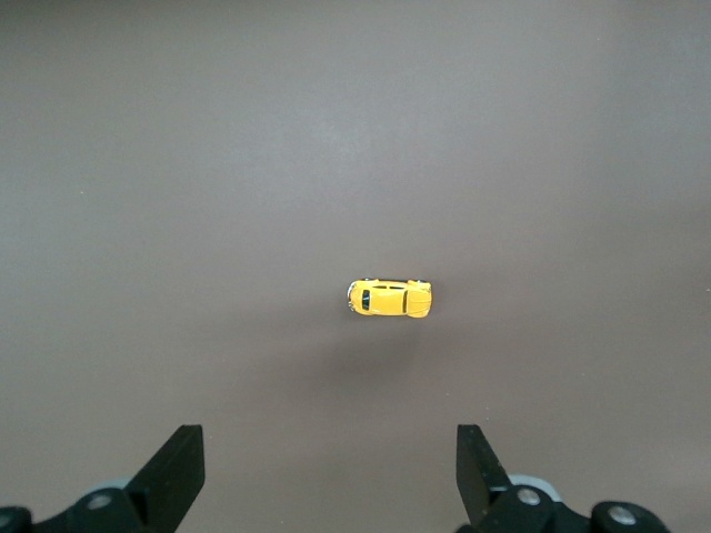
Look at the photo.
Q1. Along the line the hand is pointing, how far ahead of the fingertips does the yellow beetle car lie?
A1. 38.6 cm

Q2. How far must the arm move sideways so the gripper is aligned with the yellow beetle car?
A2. 2.6 cm to the right

